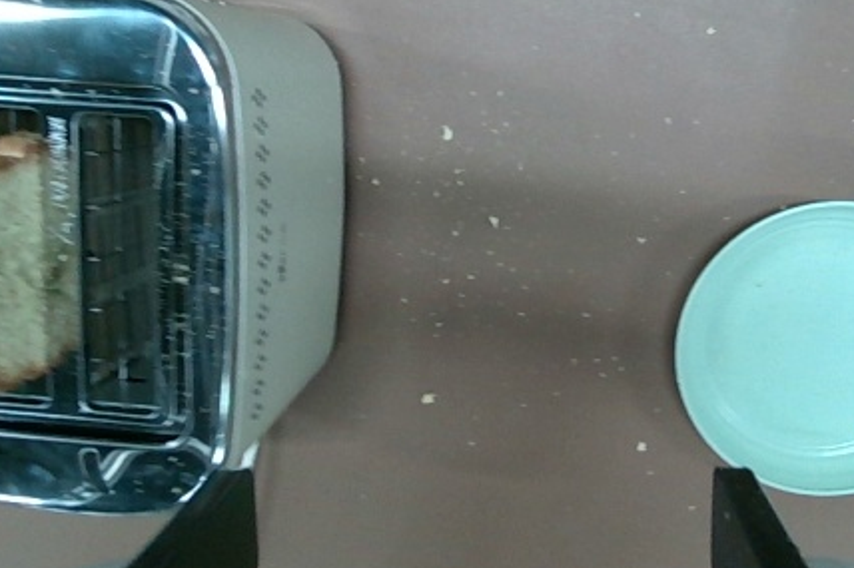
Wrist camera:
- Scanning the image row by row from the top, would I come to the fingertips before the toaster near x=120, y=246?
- No.
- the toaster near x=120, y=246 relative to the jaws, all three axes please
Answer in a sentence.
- The displacement from the fingertips to the toaster near x=120, y=246 in the end-effector frame is 19.3 centimetres to the left, 1.7 centimetres up and 21.4 centimetres forward.
